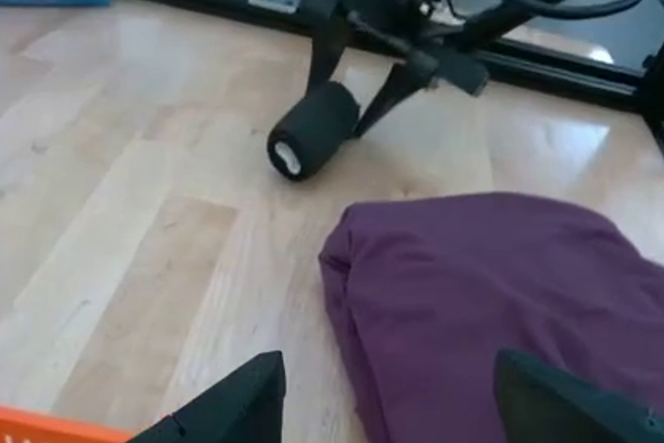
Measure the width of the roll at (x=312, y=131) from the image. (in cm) I'd estimate 4.3 centimetres.
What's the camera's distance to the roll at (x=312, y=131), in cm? I'd estimate 35.9 centimetres.
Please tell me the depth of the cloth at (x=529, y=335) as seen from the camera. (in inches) 8.9 inches or so.
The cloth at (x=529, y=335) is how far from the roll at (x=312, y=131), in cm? Estimated: 21.0 centimetres.
